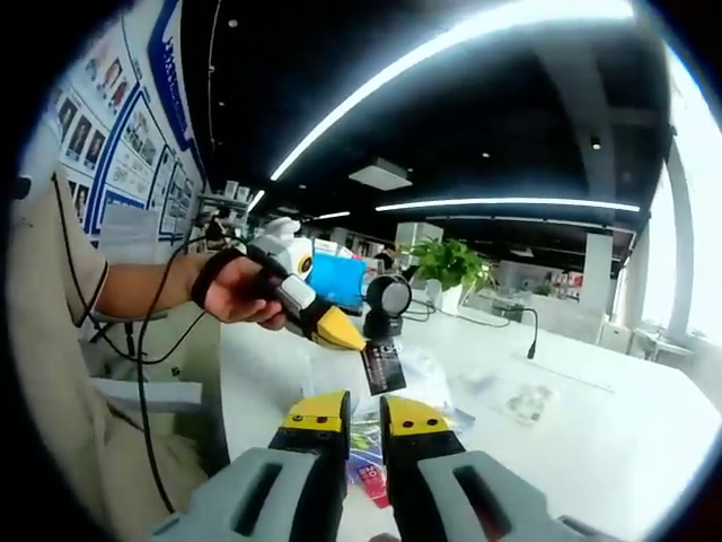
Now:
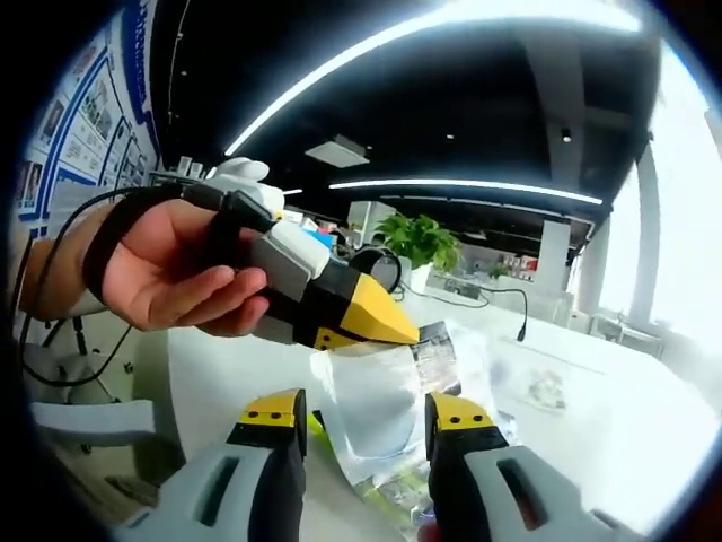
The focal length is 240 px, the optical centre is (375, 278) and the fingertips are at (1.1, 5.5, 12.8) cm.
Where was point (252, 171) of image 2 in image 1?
[286, 228]
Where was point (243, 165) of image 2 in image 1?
[280, 225]
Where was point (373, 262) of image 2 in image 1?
[384, 289]
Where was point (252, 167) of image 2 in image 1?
[286, 226]
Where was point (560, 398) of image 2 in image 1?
[539, 410]
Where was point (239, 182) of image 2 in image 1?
[276, 242]
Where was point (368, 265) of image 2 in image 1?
[381, 291]
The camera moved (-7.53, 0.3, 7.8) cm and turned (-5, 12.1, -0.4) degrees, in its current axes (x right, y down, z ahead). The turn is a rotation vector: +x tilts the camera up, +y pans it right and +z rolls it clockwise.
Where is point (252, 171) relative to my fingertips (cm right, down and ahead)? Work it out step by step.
Match in image 1: (286, 228)
Lens distortion: too large to triangulate
Depth by eye ≈ 15.6 cm
Right of the camera ≈ -9.7 cm
Down from the camera ≈ -8.4 cm
Offset = (right, down, depth) − fingertips = (-9.7, -8.4, 15.6) − (1.1, 5.5, 12.8) = (-10.8, -13.9, 2.8) cm
Between the fingers? no
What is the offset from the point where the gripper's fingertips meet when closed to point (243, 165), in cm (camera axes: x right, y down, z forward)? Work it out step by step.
Match in image 1: (280, 225)
Lens distortion: too large to triangulate
Depth by eye ≈ 15.0 cm
Right of the camera ≈ -10.3 cm
Down from the camera ≈ -8.8 cm
Offset = (right, down, depth) − fingertips = (-10.3, -8.8, 15.0) − (1.1, 5.5, 12.8) = (-11.4, -14.3, 2.2) cm
Between the fingers? no
